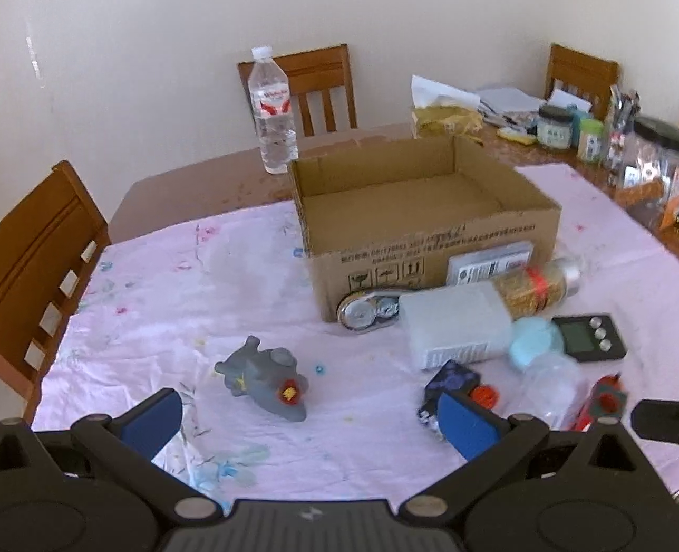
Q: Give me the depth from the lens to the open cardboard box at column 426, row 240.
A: 0.323 m
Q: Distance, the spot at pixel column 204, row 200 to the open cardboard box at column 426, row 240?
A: 0.420 m
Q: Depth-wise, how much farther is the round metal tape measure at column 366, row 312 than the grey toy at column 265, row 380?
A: 0.083 m
